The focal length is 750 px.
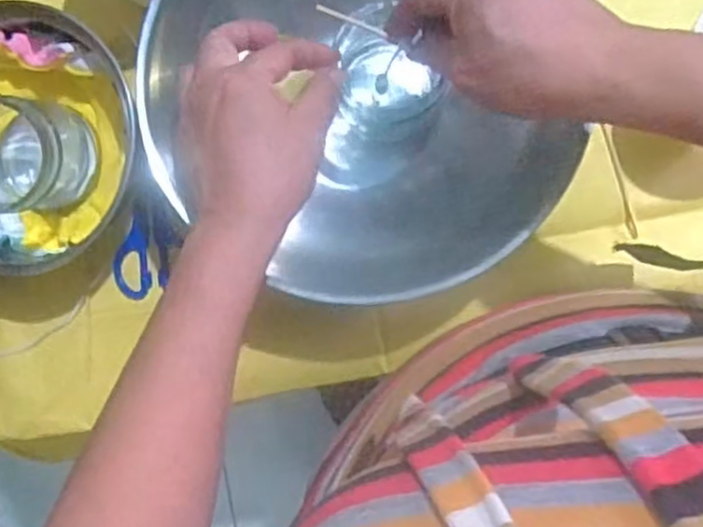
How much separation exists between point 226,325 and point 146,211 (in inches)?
7.37

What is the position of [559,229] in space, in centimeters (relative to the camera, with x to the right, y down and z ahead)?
(12.9, -2.2, 49.6)

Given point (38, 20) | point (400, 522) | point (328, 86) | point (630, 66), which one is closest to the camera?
point (400, 522)

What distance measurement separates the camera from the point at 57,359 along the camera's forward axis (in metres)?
0.50

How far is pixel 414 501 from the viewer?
208mm

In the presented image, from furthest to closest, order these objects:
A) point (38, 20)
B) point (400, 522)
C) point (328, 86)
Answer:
point (38, 20) → point (328, 86) → point (400, 522)

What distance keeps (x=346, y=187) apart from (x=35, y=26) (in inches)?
8.72

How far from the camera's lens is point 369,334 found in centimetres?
49.4

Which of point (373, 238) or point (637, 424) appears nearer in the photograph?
point (637, 424)

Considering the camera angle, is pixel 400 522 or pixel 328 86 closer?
pixel 400 522

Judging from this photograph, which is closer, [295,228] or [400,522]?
[400,522]

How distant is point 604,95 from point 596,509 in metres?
0.18

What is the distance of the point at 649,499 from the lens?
0.624 ft

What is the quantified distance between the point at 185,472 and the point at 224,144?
15.0cm

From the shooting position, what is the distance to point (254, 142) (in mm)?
345

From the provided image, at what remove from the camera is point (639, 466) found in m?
0.20

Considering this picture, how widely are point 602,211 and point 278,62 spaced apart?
238 millimetres

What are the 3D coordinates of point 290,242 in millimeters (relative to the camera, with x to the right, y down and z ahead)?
(-38, -13, 451)

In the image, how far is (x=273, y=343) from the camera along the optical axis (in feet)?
1.61

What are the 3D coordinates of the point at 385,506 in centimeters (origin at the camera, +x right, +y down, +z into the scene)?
(0.8, 6.7, 21.0)

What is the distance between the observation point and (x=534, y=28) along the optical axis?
0.32 m

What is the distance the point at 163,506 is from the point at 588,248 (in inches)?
12.25

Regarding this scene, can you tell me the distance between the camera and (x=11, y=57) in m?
0.45
